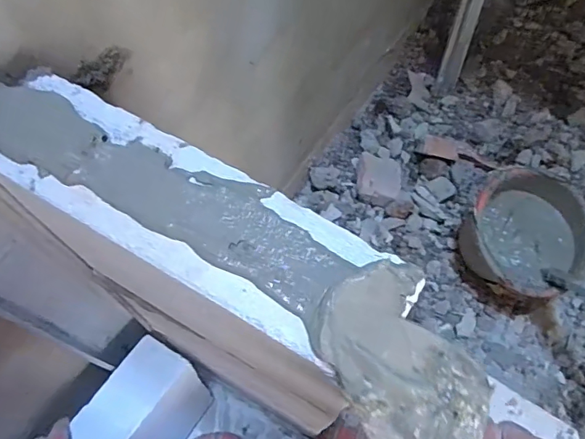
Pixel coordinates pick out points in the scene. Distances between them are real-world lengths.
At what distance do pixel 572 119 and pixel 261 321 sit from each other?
1.243 meters

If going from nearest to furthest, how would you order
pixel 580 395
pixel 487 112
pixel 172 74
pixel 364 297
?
pixel 364 297, pixel 172 74, pixel 580 395, pixel 487 112

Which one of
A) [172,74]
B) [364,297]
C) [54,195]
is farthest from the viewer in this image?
[172,74]

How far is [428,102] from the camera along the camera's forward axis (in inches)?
49.79

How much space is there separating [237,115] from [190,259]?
444mm

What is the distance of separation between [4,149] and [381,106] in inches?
42.46

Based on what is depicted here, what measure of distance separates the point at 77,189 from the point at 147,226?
0.051m

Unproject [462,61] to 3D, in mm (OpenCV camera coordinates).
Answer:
(452, -420, 1250)

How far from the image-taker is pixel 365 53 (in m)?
1.065

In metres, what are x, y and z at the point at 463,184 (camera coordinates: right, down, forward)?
(0.412, -0.085, 1.132)

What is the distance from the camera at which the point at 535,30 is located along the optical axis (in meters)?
1.281

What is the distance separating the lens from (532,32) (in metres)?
1.281

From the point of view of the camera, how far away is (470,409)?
10.61 inches

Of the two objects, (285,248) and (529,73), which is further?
(529,73)

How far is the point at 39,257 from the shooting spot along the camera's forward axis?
45.3 cm

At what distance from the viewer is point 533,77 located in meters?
1.296

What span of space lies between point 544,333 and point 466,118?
56.4 centimetres

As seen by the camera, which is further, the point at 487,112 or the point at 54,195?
the point at 487,112

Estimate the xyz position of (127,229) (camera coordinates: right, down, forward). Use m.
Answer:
(-0.094, 0.006, 0.272)

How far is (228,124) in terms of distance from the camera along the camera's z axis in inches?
25.96

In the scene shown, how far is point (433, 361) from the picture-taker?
262 millimetres

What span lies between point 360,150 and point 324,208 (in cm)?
19.8

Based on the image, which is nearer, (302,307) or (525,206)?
(302,307)
